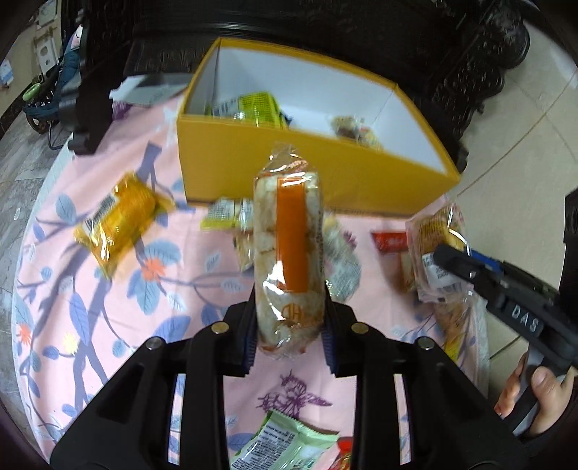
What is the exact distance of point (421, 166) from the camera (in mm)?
196

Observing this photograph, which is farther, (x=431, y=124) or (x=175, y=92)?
(x=431, y=124)

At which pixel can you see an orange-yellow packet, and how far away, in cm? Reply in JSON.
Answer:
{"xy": [119, 224], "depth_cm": 16.8}

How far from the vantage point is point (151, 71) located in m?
0.25

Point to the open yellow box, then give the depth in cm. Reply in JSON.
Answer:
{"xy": [355, 171], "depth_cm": 20.1}

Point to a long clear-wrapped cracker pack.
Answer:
(289, 231)

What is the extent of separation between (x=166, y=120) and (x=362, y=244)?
336 millimetres

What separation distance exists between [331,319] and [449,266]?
0.11m

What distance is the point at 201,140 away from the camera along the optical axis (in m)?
0.15

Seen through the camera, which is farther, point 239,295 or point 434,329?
point 434,329

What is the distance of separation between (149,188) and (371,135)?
36.8 centimetres

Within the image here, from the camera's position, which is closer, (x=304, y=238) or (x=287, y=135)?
(x=304, y=238)

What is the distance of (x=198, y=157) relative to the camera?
16.5 cm

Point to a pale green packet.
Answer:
[285,444]

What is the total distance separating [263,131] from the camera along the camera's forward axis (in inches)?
5.86

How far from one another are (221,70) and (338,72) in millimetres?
192

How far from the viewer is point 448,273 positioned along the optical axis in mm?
136

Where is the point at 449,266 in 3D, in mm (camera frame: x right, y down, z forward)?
(118, 27, 130)

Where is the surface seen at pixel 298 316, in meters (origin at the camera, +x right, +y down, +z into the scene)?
(0.004, 0.034, 0.082)

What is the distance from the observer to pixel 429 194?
251mm

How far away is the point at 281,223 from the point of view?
91 millimetres
